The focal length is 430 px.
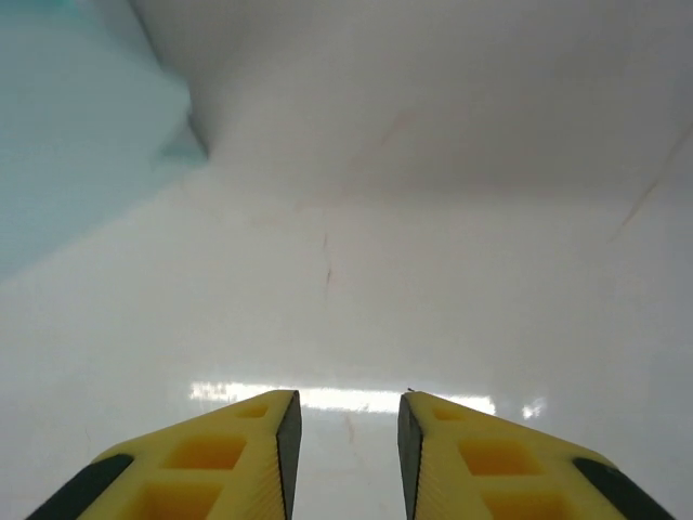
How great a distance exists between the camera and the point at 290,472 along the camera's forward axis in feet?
0.279

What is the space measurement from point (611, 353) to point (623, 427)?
0.112ft

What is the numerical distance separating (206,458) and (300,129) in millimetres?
149

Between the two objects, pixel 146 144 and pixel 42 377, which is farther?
pixel 42 377

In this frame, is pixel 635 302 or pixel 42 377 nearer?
pixel 635 302

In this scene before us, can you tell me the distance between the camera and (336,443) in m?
0.208

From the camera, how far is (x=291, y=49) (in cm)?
18.5

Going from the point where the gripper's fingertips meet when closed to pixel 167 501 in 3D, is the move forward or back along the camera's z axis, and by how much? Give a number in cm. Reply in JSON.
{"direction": "back", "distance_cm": 3.5}

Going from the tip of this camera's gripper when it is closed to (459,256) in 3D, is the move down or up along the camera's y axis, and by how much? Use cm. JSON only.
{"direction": "up", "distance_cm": 3.5}

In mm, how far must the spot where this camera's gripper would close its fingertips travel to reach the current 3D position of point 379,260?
104

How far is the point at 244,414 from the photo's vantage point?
7.8 centimetres

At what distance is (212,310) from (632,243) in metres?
0.189

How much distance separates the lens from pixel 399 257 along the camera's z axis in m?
0.190

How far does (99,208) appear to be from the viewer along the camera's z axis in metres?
0.210

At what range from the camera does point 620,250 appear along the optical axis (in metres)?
0.176

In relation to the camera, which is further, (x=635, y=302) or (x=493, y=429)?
(x=635, y=302)

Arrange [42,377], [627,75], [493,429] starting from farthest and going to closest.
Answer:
[42,377] → [627,75] → [493,429]

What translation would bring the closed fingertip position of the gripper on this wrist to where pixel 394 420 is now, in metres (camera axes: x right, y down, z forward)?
(0.022, 0.043, 0.107)

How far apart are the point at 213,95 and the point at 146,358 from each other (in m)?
0.134

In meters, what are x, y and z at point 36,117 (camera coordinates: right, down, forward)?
(-0.152, -0.070, 0.208)

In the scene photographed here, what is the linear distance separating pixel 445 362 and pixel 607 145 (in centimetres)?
11.3

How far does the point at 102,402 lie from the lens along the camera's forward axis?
22.6 centimetres

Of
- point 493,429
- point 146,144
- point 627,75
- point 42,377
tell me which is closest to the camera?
point 493,429

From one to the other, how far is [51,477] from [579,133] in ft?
1.052

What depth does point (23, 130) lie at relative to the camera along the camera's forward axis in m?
0.210

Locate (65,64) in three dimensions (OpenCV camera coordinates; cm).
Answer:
(-13.4, -9.4, 20.2)

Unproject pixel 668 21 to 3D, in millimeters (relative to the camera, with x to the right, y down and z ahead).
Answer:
(124, -91, 162)
